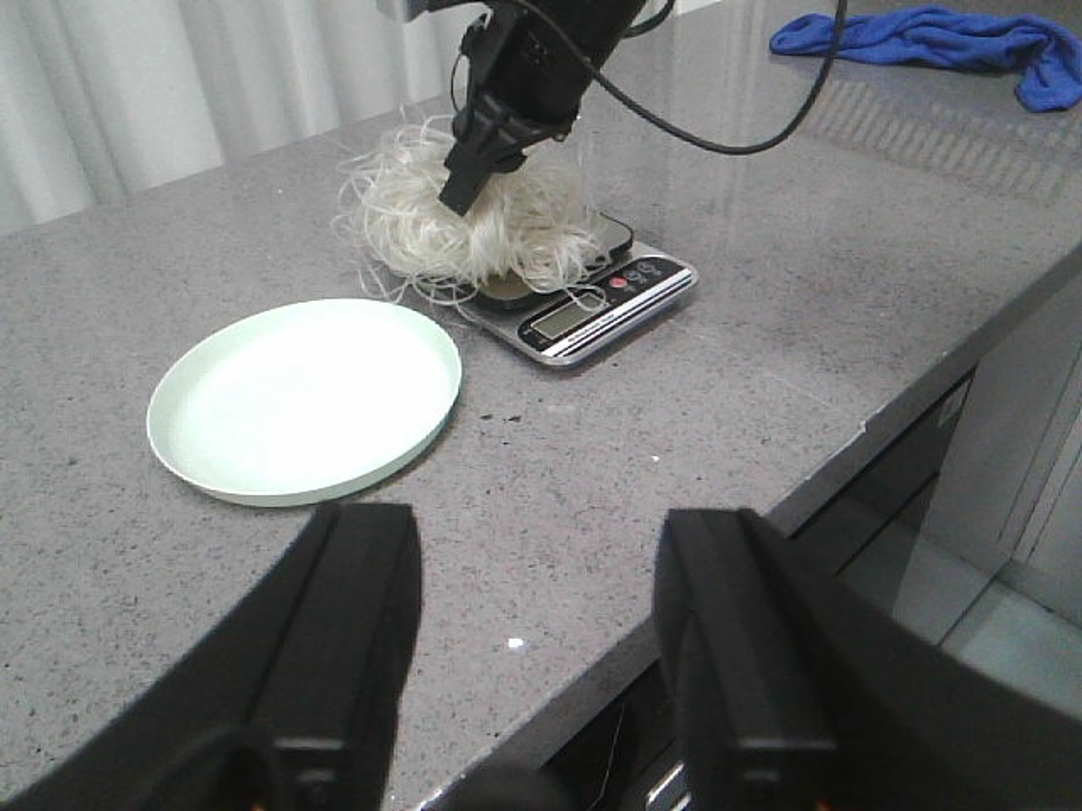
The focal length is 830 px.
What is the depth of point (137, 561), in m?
0.42
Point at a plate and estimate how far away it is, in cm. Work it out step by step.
Position in the image: (301, 404)
Endpoints: (151, 441), (459, 364)
Span in the image = √((459 − 151)² + (441 − 364)²) = 317 px
Actual span ≈ 17.8 cm
Distance from the camera = focal length × actual span / span in the image = 830 × 17.8 / 317 = 46.6 cm
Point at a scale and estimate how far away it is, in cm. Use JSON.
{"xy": [558, 328], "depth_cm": 53.1}
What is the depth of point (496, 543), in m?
0.42
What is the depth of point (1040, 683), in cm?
122.9
